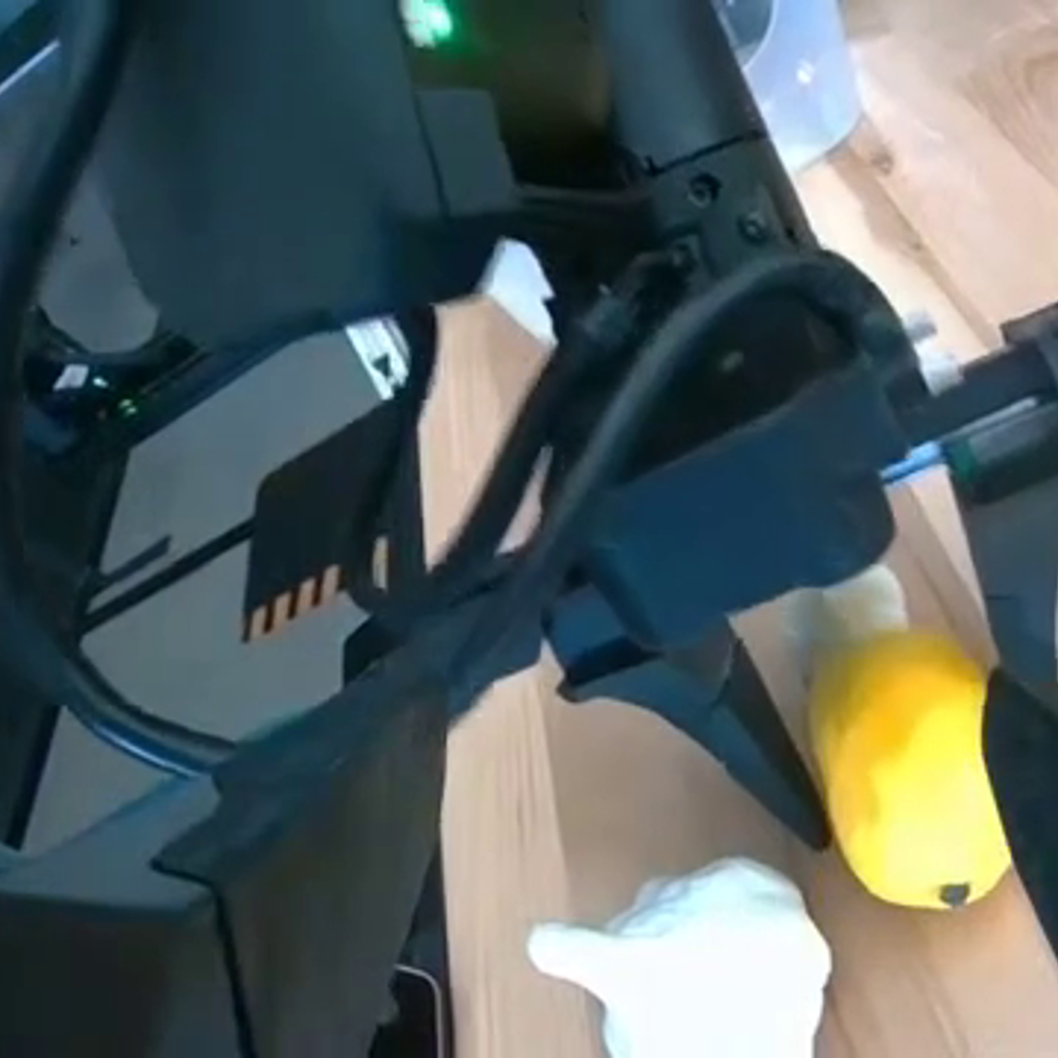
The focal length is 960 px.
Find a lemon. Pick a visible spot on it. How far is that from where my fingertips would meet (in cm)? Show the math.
Where the fingertips would meet: at (733, 698), depth ~ 10.9 cm
Lemon: at (900, 689), depth ~ 21.1 cm
Forward = object depth - fingertip depth = 21.1 - 10.9 = 10.2 cm
Right of the fingertips ~ 4.7 cm
Down from the fingertips ~ 1.5 cm
Straight-line distance = sqrt(forward**2 + right**2 + down**2) = sqrt(10.2**2 + 4.7**2 + 1.5**2) = 11.3 cm
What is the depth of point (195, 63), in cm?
12.1
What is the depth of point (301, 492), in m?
2.263
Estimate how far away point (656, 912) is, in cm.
21.2
